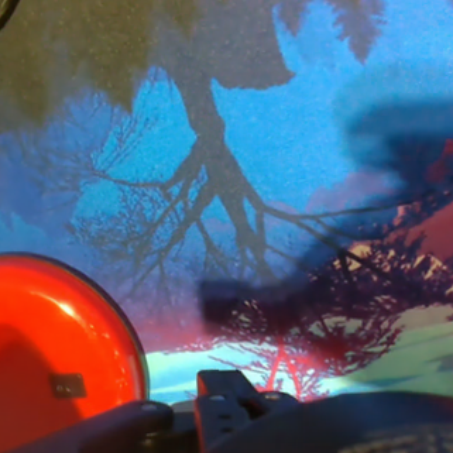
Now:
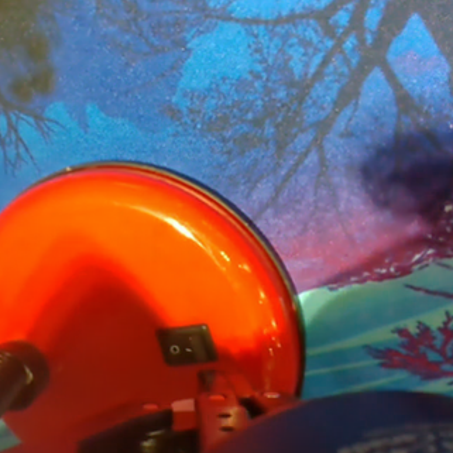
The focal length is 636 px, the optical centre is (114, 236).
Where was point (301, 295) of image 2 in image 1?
[147, 355]
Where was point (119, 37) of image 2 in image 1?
[36, 175]
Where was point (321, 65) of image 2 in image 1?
[162, 216]
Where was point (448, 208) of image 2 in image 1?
[234, 312]
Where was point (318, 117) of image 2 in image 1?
[160, 247]
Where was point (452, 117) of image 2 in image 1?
[236, 259]
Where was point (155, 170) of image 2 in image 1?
[56, 265]
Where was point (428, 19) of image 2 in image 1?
[224, 200]
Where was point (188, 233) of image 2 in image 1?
[74, 308]
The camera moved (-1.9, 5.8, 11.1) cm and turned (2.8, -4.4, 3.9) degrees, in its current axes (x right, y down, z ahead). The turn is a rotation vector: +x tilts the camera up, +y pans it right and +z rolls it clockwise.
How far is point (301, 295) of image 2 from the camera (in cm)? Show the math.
Match in image 1: (147, 355)
Lens distortion: small
Corrected for the turn = (147, 355) rotated by (-2.8, 4.4, -3.9) degrees = (206, 384)
Disparity in x = 206 - 301 = -95 px
Pixels from centre = 206 - 114 = 92 px
Depth = (focal length · move right - pixels from centre · move ahead) / disparity = (636 · (-1.9) - 92 · 11.1) / (-95) = (-1208.4 - 1021.2) / (-95) = -2229.6 / (-95) = 23.5 cm
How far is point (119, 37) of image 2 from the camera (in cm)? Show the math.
Match in image 1: (36, 175)
Lens distortion: small
Corrected for the turn = (36, 175) rotated by (-2.8, 4.4, -3.9) degrees = (82, 210)
Disparity in y = 210 - 37 = 173 px
Pixels from centre = 210 - 236 = -26 px
Depth = (focal length · move down - pixels from centre · move ahead) / disparity = (636 · 5.8 - (-26) · 11.1) / 173 = (3688.8 - (-288.6)) / 173 = 3977.4 / 173 = 23.0 cm
